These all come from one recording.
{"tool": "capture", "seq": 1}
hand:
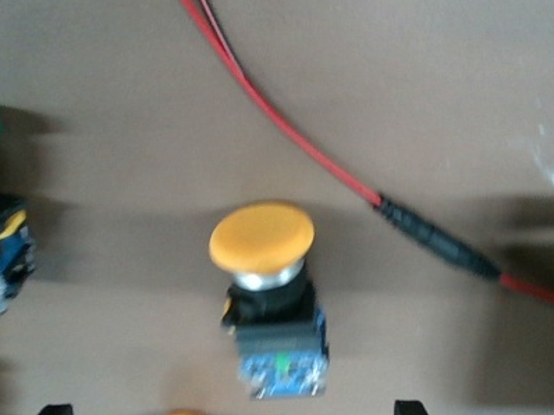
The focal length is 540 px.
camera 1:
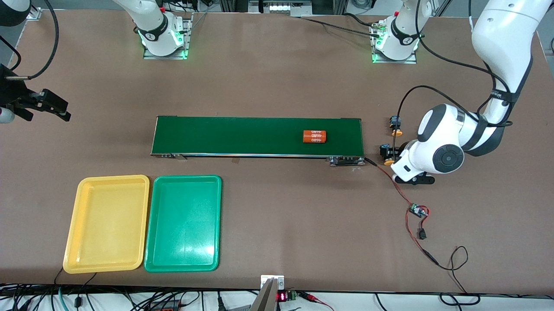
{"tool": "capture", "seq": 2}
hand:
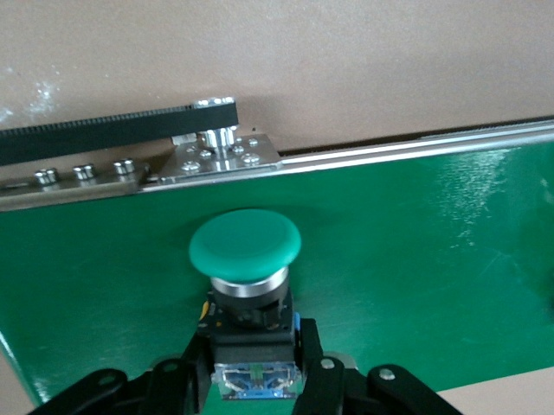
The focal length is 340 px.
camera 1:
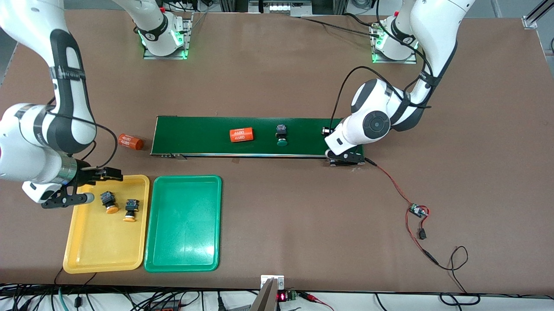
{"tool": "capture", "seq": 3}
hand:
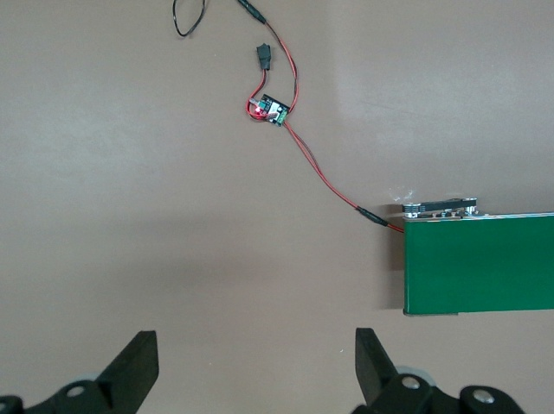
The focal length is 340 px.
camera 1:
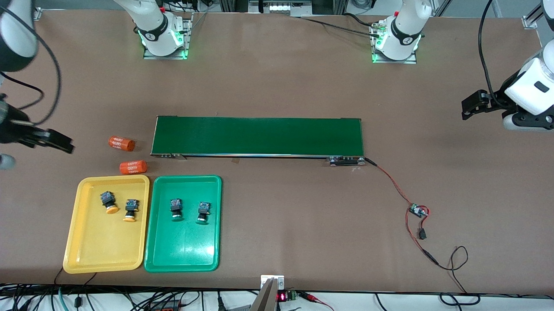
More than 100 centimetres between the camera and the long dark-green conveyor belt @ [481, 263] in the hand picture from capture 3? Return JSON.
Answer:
{"result": false}
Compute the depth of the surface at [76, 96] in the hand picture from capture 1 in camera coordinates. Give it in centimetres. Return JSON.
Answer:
{"result_cm": 19.7}
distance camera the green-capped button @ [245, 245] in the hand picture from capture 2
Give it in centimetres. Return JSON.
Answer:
{"result_cm": 11.5}
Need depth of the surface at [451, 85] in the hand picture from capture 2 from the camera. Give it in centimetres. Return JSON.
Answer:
{"result_cm": 20.2}
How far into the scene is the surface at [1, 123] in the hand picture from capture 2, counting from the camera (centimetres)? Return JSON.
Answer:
{"result_cm": 17.0}
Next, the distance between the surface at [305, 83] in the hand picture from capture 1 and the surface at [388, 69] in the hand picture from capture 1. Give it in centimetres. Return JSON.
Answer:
{"result_cm": 2.9}
